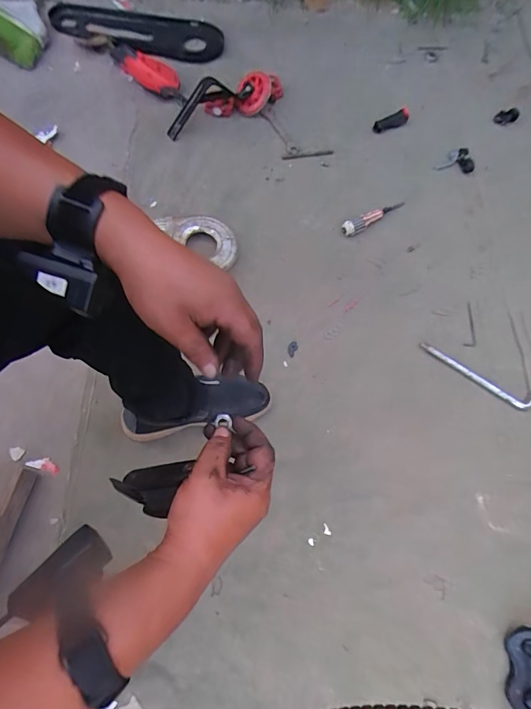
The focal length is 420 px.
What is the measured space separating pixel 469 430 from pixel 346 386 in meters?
0.245

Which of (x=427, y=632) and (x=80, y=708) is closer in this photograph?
(x=80, y=708)

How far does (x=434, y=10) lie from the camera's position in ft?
3.853

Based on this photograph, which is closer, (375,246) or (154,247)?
(154,247)

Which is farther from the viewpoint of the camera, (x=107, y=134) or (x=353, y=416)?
(x=107, y=134)

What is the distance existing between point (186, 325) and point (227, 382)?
0.438 m

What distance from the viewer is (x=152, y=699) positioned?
60.2 centimetres

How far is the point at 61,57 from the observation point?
115.7 centimetres

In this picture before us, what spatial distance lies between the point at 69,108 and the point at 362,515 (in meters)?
1.220

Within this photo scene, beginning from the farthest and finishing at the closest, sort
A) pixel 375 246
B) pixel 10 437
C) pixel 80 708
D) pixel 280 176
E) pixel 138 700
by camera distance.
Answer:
pixel 280 176 > pixel 375 246 > pixel 10 437 > pixel 138 700 > pixel 80 708

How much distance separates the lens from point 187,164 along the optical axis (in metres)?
1.073

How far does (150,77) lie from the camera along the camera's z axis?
44.87 inches

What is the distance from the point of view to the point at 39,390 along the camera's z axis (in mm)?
775

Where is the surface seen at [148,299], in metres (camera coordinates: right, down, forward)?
(-0.088, -0.042, 0.314)

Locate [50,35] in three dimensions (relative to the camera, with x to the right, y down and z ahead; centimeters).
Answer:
(-62.3, -92.3, 120.4)

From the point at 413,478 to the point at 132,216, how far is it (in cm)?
66.3

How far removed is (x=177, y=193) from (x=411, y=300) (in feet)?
2.140

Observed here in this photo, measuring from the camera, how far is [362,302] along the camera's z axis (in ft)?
2.951

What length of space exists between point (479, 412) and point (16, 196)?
0.819 meters

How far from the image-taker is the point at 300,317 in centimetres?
89.3

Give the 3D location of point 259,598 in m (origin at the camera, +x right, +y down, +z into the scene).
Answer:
(-0.009, 0.377, 0.645)

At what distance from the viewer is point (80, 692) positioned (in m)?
0.250

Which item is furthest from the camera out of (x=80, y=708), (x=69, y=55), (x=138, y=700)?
(x=69, y=55)
